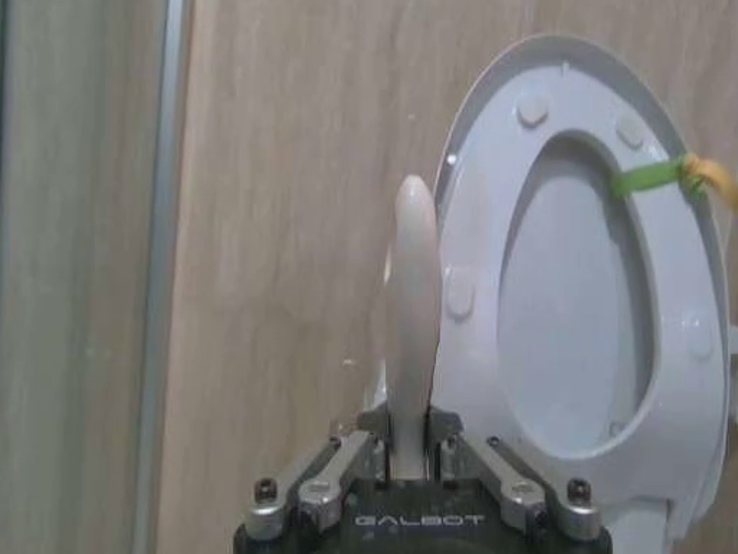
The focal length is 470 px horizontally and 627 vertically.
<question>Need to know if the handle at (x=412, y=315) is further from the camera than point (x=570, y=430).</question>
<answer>no</answer>
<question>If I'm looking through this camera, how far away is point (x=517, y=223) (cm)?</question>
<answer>61.5</answer>
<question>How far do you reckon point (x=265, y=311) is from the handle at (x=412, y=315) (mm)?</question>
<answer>744</answer>
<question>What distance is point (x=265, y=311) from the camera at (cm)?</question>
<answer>89.7</answer>
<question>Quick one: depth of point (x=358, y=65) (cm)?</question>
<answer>86.6</answer>
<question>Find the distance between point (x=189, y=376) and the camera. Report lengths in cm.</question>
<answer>90.2</answer>
